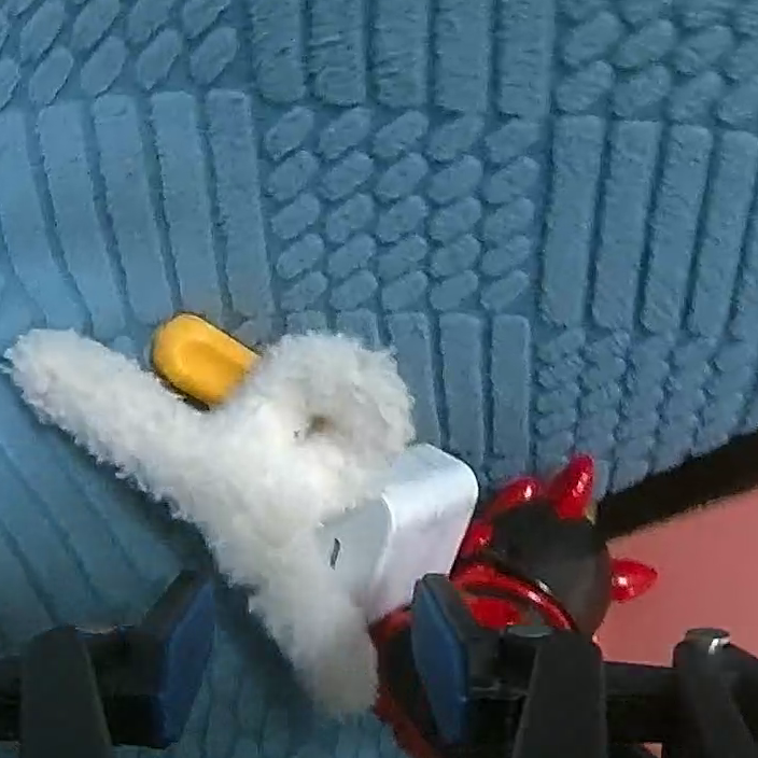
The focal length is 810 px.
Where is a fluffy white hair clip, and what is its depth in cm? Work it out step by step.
Pixel: (302, 445)
Edges: (192, 524), (373, 350)
Size in the image = sqrt((373 - 192)^2 + (524 - 350)^2) = 251 px
Physical size: about 5.6 cm
Depth = focal length * physical size / size in the image = 810 * 5.6 / 251 = 18.1 cm
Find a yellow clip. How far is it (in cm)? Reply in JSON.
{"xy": [194, 353], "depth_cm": 21.1}
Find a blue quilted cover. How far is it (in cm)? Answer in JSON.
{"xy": [648, 81], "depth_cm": 15.5}
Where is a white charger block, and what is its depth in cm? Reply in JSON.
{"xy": [403, 537], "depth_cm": 20.5}
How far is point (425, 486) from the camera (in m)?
0.215
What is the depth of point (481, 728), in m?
0.103
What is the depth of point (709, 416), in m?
0.234
